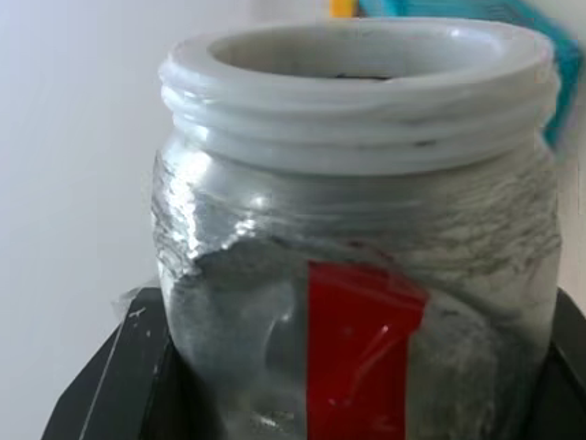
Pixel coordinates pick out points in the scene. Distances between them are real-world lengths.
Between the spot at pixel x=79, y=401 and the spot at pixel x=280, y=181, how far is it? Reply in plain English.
Just about 1.4 inches.
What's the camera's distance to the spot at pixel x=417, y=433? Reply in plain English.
I'd say 2.4 inches.
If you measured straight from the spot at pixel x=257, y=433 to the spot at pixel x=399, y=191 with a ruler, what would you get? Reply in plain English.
Somewhere around 1.3 inches.
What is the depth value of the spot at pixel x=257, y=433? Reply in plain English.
It's 2.5 inches away.
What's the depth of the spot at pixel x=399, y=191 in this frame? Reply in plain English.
Looks like 2.2 inches.
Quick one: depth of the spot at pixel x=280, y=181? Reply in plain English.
Around 2.2 inches.
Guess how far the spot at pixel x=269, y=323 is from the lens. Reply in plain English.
About 2.3 inches from the camera.
